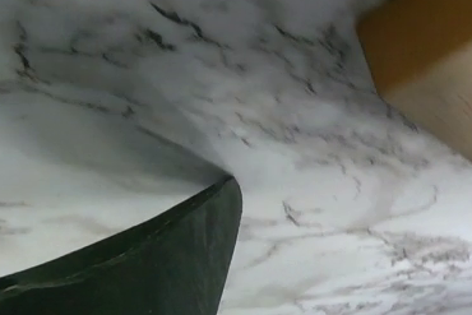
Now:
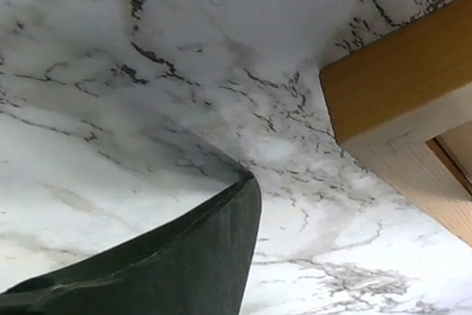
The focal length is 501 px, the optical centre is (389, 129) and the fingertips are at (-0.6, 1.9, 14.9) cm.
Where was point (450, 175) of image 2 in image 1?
out of view
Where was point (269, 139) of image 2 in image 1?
[311, 103]
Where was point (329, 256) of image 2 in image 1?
[387, 225]
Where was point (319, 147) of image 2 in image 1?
[365, 107]
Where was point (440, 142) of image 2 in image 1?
out of view
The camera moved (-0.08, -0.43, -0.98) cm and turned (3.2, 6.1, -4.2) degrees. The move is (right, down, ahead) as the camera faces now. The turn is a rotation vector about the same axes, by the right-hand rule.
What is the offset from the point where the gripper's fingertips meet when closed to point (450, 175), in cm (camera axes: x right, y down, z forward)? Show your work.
In image 1: out of view, so can't triangulate
Depth by eye ~ 13.2 cm
Right of the camera = (x - centre x) * depth / focal length = (450 - 389) * 13.2 / 501 = 1.6 cm
Down from the camera = (y - centre y) * depth / focal length = (175 - 129) * 13.2 / 501 = 1.2 cm
Offset = (right, down, depth) - fingertips = (1.6, 1.2, 13.2) - (-0.6, 1.9, 14.9) = (2.2, -0.7, -1.7) cm
Between the fingers? maybe
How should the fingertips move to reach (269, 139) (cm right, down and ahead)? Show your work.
In image 1: (311, 103)
Lens distortion: small
With the camera's turn undone = (311, 103) rotated by (-3.2, -6.1, 4.2) degrees = (257, 123)
Shift in y = 123 - 139 = -16 px
Pixels from centre = 123 - 129 = -6 px
Depth = (focal length * move down - pixels from centre * move ahead) / shift = (501 * (-0.43) - (-6) * (-0.98)) / (-16) = (-215.43 - 5.88) / (-16) = -221.31 / (-16) = 13.8 cm
Right of the camera = (x - centre x) * depth / focal length = (269 - 389) * 13.8 / 501 = -3.3 cm
Down from the camera = (y - centre y) * depth / focal length = (139 - 129) * 13.8 / 501 = 0.3 cm
Offset = (right, down, depth) - fingertips = (-3.3, 0.3, 13.8) - (-0.6, 1.9, 14.9) = (-2.7, -1.6, -1.1) cm
Between the fingers? no
